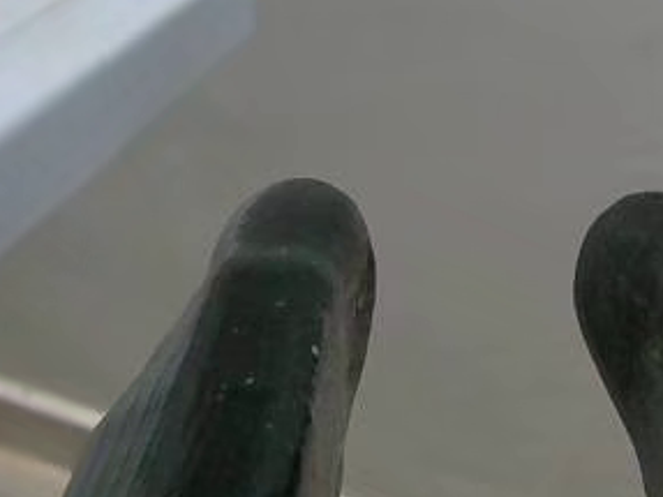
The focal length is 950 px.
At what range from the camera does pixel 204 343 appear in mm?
68

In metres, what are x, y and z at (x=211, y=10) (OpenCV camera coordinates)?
(-0.047, -0.093, 0.365)

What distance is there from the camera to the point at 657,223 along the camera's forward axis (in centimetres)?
8.9

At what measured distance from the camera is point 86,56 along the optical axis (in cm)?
29.4

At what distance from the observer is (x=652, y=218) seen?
0.297ft

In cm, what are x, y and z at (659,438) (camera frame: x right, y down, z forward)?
(3.0, 1.7, 8.5)

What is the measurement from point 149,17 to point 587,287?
254 millimetres

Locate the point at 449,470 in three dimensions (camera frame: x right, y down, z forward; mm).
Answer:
(110, 203, 886)

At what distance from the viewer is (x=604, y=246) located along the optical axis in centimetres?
9.5

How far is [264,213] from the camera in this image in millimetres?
88

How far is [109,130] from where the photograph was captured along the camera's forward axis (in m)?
0.315

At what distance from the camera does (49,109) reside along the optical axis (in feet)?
0.914

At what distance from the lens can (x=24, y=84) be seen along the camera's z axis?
0.892 feet
